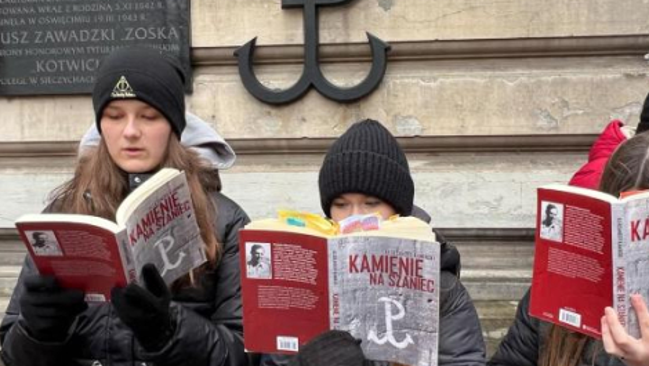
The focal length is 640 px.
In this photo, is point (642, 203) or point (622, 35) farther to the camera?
point (622, 35)

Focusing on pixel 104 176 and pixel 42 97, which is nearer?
pixel 104 176

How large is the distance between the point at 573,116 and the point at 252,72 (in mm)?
1639

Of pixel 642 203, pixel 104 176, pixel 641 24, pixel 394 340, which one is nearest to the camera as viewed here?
pixel 642 203

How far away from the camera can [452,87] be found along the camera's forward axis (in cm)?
326

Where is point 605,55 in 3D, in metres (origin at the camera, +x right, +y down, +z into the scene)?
(1.40, -0.63, 3.19)

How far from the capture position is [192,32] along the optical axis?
134 inches

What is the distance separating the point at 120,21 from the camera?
11.1 ft

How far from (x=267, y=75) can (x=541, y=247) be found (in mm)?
2341

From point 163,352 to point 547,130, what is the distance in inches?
92.9

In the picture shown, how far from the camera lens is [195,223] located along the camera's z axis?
1639mm

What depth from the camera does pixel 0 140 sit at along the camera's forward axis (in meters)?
3.59

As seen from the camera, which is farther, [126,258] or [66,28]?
[66,28]

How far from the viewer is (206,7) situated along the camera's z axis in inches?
133

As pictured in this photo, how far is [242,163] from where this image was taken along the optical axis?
3466 mm

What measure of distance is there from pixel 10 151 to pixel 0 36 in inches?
24.1

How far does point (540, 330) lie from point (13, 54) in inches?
123

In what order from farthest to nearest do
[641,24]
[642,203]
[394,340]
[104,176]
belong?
[641,24] > [104,176] > [394,340] > [642,203]

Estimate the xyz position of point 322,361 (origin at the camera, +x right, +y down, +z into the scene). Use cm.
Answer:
(0, 37, 131)

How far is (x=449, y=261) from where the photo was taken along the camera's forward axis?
5.27ft

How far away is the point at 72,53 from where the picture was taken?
3.44m

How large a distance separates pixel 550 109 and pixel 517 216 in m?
0.56

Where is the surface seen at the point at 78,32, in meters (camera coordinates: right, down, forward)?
(-1.28, -0.78, 3.42)
